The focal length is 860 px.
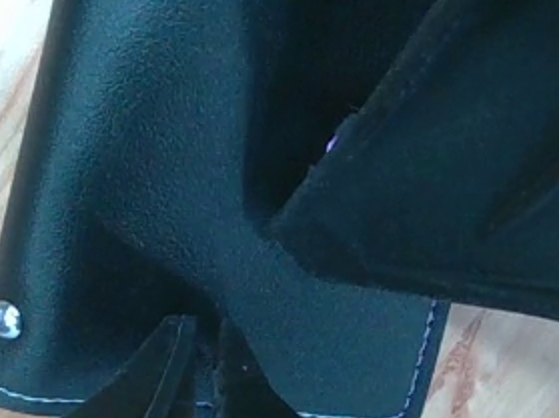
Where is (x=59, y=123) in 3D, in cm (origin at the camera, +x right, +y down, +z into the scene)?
(-3.6, -1.4, 13.9)

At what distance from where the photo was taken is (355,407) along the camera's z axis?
162mm

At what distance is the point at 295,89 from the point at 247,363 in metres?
0.05

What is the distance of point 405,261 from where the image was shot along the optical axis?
127 mm

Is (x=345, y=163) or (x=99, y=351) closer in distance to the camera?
(x=345, y=163)

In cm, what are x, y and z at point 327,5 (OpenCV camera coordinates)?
(0.8, -3.3, 14.1)

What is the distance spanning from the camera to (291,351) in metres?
0.16

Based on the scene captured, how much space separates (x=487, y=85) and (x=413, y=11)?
0.04 meters

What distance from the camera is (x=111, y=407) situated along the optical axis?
0.10 m

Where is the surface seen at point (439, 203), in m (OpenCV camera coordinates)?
(0.022, -0.001, 0.119)

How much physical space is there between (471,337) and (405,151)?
0.248 ft

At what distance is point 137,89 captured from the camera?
140 mm

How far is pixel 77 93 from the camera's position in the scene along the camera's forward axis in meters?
0.14

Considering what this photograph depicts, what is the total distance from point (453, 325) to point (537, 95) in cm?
8.4

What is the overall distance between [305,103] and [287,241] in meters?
0.02

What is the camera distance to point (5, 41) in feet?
0.47

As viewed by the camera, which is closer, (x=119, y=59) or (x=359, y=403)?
(x=119, y=59)

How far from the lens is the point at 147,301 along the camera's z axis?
0.15 m

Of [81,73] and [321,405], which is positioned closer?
[81,73]

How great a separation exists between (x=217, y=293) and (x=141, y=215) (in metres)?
0.02

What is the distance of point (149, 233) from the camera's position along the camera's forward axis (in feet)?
0.48
